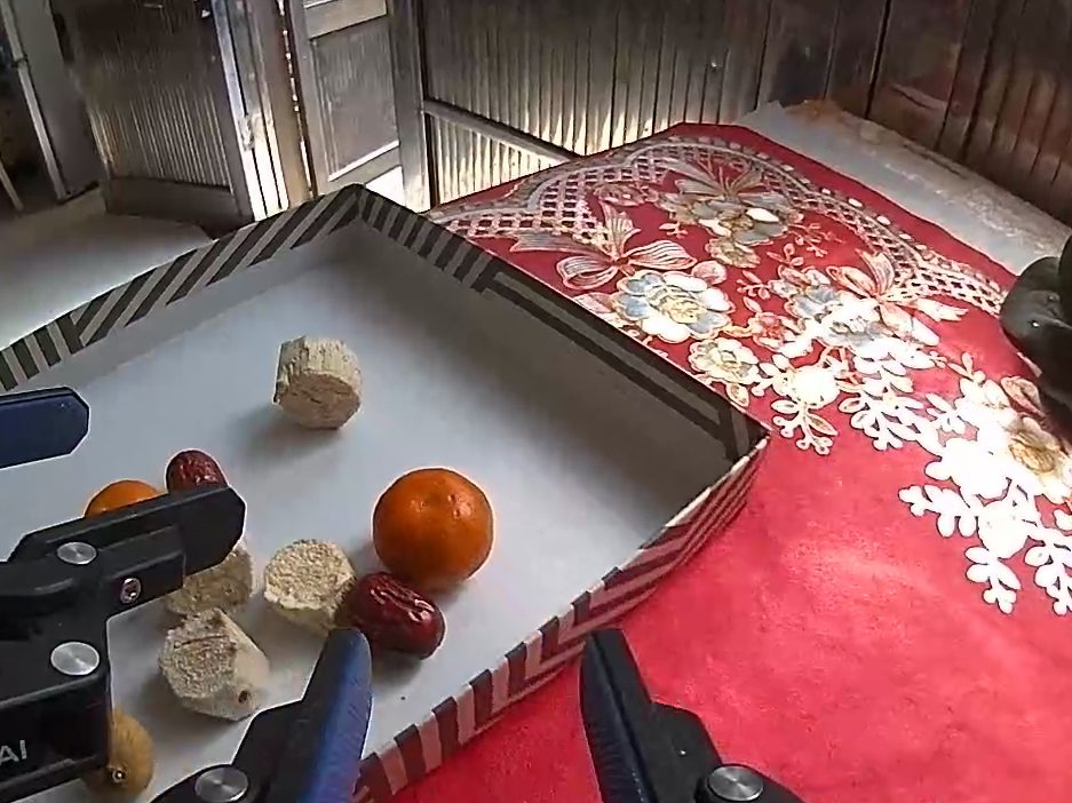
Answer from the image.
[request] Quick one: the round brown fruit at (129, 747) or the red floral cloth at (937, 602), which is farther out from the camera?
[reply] red floral cloth
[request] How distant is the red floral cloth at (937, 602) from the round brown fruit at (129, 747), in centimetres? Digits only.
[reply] 24.2
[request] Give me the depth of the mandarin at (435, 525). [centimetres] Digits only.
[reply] 18.7
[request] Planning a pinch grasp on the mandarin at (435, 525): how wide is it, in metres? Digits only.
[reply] 0.033
